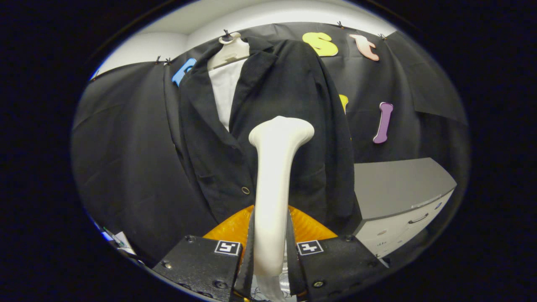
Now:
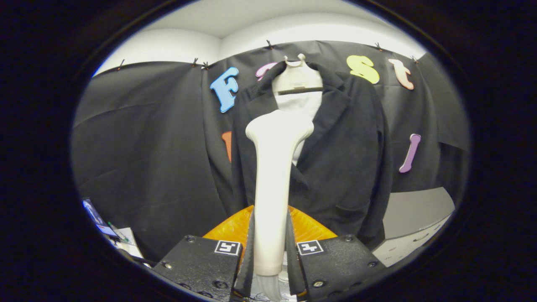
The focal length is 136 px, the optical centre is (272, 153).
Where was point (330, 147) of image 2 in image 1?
[257, 105]
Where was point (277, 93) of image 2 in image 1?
[211, 69]
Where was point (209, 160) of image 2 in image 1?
[176, 151]
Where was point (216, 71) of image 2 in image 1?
[177, 64]
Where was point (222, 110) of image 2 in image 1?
hidden
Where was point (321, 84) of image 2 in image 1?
[249, 51]
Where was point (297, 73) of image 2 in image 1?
[230, 48]
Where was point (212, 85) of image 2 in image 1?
[173, 78]
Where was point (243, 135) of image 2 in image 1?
[184, 112]
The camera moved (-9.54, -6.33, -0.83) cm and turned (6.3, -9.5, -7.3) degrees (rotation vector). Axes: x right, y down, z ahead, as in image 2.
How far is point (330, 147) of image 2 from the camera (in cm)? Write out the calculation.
In image 1: (257, 105)
Lens distortion: too large to triangulate
Depth ≈ 26.3 cm
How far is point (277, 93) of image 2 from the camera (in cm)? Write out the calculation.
In image 1: (211, 69)
Lens distortion: too large to triangulate
Depth ≈ 31.1 cm
